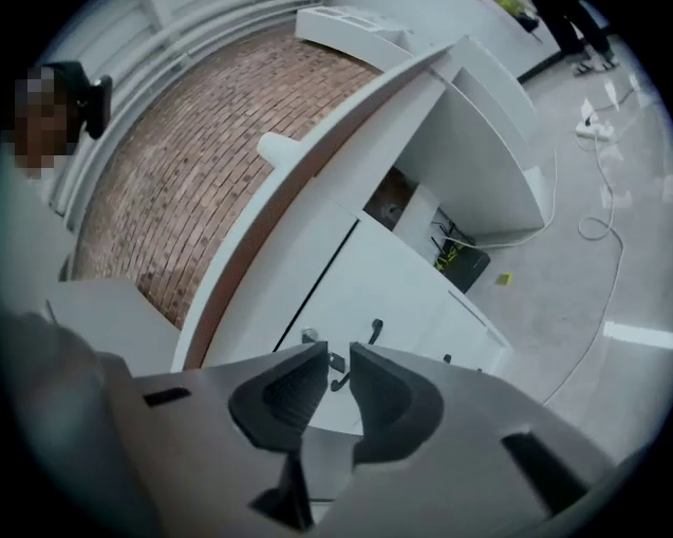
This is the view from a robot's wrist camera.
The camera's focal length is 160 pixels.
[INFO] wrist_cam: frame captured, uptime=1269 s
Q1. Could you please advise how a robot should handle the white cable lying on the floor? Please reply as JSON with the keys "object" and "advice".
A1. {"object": "white cable", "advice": "Avoid pulling or snagging it; if it must be moved, grip it gently and lift it slowly."}

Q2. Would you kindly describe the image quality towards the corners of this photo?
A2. Dark, with strong fisheye distortion.

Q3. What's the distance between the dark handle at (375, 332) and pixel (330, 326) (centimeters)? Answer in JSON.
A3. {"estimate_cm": 6.1}

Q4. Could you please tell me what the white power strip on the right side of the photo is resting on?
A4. The white power strip is resting on the grey floor.

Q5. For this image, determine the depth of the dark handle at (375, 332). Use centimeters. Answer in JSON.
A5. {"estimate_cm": 20.0}

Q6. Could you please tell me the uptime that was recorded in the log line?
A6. The recorded uptime was 1269 s.

